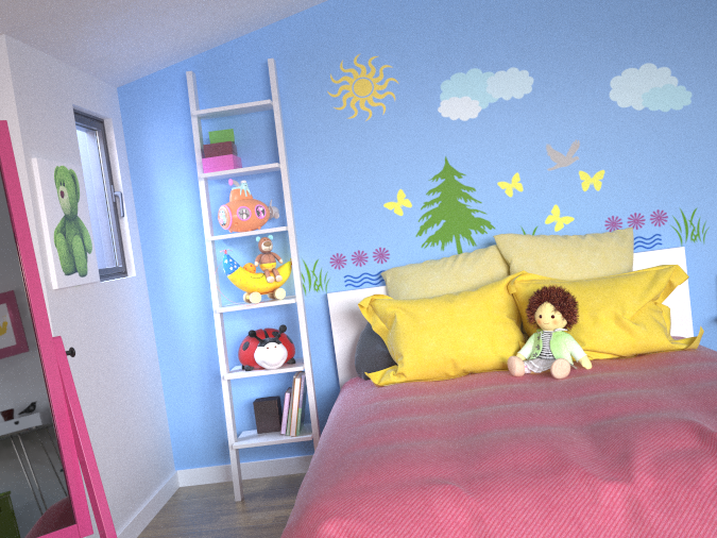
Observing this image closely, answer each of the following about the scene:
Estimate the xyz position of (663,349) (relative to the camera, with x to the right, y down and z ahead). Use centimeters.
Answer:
(112, 30, 348)

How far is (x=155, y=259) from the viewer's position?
4.27 meters

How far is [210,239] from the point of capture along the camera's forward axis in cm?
398

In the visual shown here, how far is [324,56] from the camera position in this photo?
4192 millimetres

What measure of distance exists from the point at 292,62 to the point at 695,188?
1837 mm

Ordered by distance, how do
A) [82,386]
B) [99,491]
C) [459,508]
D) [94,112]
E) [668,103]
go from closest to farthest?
1. [459,508]
2. [99,491]
3. [82,386]
4. [94,112]
5. [668,103]

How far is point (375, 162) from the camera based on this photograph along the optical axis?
165 inches

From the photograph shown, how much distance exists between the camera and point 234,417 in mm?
4023

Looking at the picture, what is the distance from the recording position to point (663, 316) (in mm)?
3595

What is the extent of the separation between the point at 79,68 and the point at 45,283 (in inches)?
42.0

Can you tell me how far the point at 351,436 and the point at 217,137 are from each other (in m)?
1.70

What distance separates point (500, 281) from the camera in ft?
11.9

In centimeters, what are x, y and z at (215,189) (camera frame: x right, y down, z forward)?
(-65, -36, 424)

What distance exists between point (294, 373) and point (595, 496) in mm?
2287

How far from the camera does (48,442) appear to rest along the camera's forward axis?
246 cm

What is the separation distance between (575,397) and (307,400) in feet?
5.30

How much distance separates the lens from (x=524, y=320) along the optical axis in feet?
12.0

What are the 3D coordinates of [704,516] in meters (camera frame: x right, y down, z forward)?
(0.76, 0.54, 2.06)

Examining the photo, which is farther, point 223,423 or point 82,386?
point 223,423

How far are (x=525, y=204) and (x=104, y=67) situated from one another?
188 cm

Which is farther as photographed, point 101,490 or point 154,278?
point 154,278

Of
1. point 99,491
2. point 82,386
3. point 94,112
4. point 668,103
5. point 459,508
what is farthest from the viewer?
point 668,103

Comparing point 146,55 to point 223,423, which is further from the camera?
point 223,423
